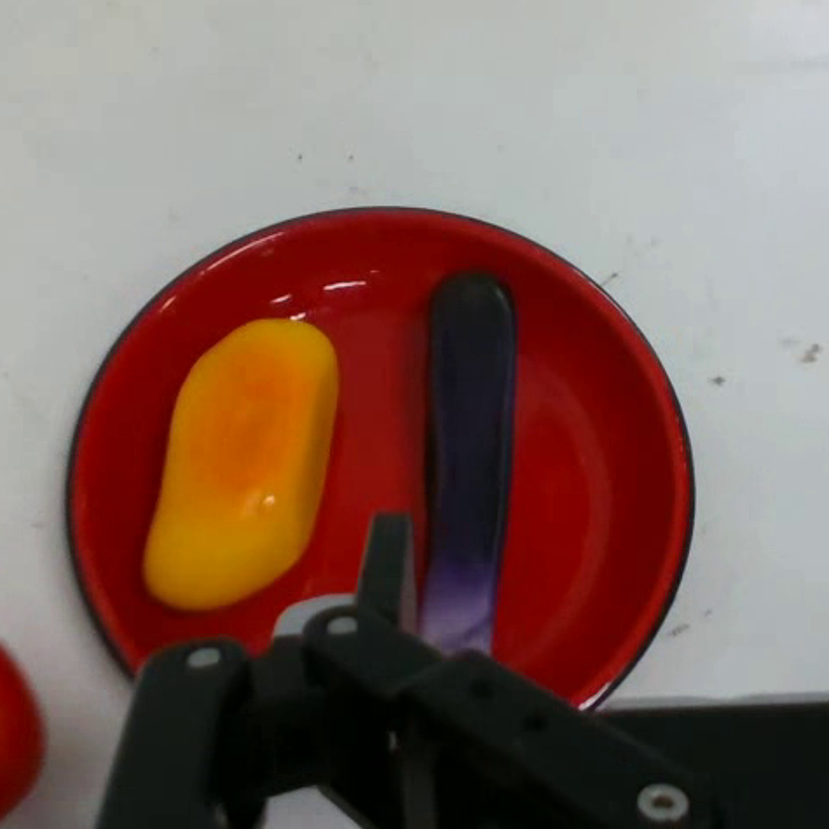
I'm curious how long the yellow-orange mango is. Answer in a sentence. It's 5 inches long.
width check, the yellow-orange mango vs 1 inch: is it wider yes
What is the direct line distance between the red plate at (609,430) and the purple eggplant at (466,465)? Tell me briefly. Close to 3 inches.
